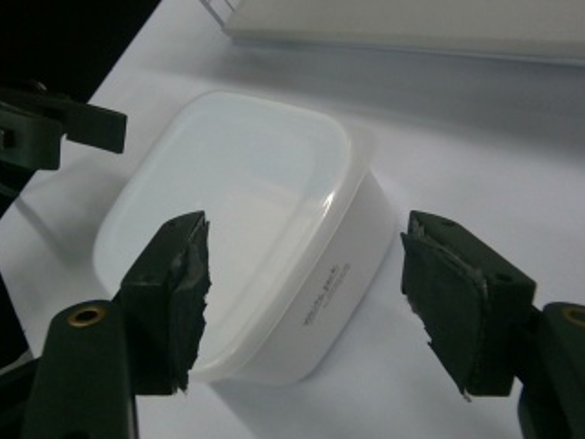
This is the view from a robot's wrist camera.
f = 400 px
How far is pixel 154,24 from me, looking through this camera (metres)? ~0.447 m
So how far away from us is the container seen at 253,227 in this picture (metres)? ~0.148 m
Work out how far pixel 397,386 is from the camera's viewpoint. Give it in metres. ~0.161 m
Does the camera see pixel 556,216 from a shorter distance than pixel 399,68? yes
Along the viewing direction, how far away is pixel 260,416 (metres)? ~0.185 m
nearer the camera? pixel 479,300 or pixel 521,156 pixel 479,300
